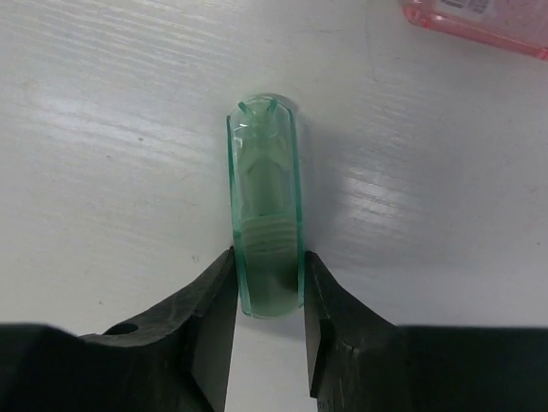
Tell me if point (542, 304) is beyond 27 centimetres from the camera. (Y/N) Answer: N
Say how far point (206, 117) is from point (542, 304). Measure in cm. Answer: roughly 15.4 centimetres
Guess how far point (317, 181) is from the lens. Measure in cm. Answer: roughly 12.8 centimetres
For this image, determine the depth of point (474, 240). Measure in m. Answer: roughly 0.137 metres
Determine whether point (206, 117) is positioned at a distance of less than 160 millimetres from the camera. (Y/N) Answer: Y
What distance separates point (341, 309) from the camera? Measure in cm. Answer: roughly 8.7 centimetres
